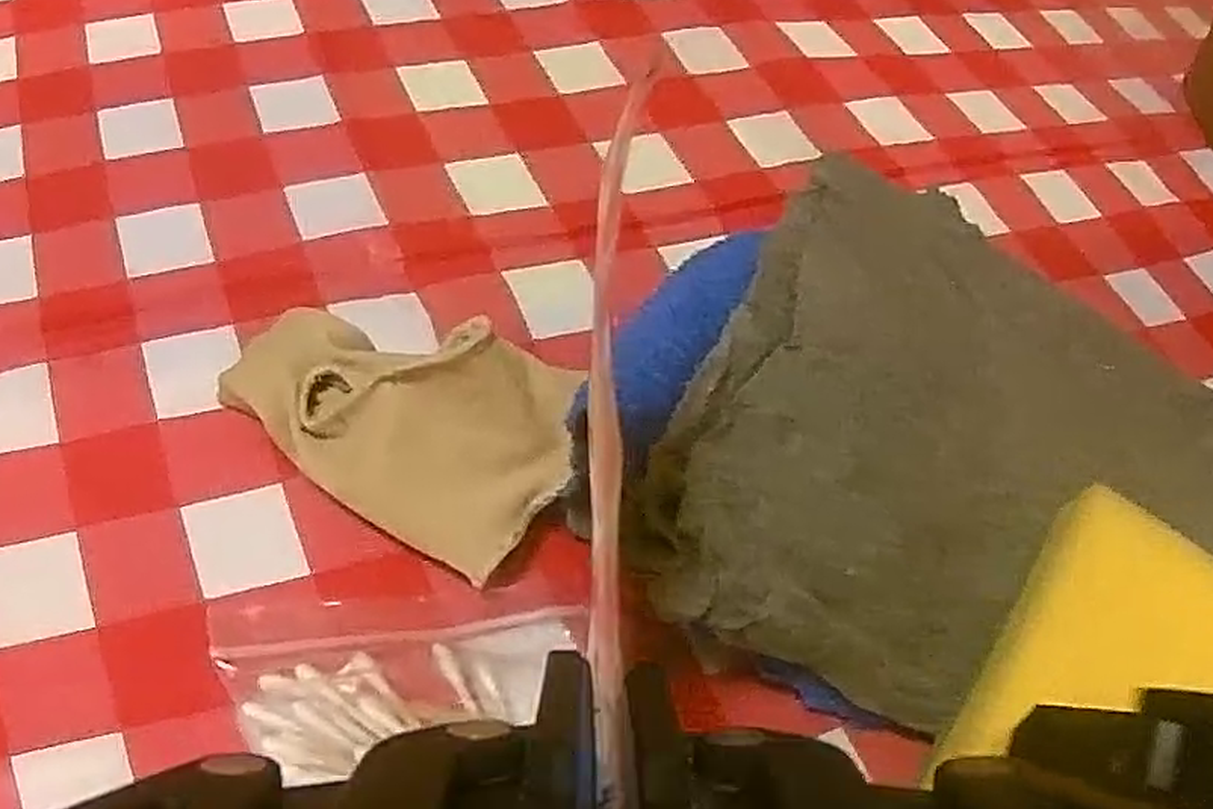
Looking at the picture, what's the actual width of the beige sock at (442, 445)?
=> approx. 2.0 inches
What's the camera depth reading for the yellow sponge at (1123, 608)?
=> approx. 9.2 inches
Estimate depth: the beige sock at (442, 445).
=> approx. 10.4 inches
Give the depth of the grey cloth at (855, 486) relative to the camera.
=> approx. 10.0 inches
